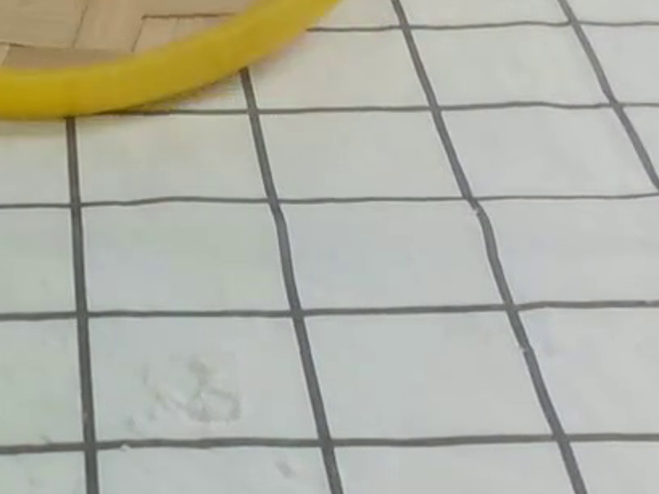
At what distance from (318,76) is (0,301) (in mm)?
122

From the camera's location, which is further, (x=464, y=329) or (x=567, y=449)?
(x=464, y=329)

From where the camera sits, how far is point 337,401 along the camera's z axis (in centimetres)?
30.6

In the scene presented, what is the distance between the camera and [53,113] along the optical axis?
369mm

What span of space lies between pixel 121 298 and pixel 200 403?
1.43 inches

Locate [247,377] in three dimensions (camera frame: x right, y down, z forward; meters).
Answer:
(-0.017, 0.027, 0.307)

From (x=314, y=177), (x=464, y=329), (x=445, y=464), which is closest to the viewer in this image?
(x=445, y=464)

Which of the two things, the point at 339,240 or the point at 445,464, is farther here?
the point at 339,240

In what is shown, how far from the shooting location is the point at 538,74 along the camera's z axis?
41.1 centimetres

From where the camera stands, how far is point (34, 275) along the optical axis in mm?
324

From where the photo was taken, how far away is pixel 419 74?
0.405 m

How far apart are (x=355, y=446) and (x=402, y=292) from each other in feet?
0.165

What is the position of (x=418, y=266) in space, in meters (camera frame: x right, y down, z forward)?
(0.020, 0.005, 0.342)

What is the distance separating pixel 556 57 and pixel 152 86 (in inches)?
4.57

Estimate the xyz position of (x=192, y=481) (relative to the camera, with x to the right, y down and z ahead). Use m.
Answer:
(-0.026, 0.046, 0.283)

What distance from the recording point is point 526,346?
1.068 ft

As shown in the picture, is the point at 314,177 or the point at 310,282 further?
the point at 314,177

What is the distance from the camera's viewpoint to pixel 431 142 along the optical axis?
38.1 cm

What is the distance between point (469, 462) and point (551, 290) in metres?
0.060

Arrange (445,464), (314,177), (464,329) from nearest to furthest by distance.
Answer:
(445,464) → (464,329) → (314,177)

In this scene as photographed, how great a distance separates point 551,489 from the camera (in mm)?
294

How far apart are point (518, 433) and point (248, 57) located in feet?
0.427

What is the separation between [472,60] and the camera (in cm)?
41.4
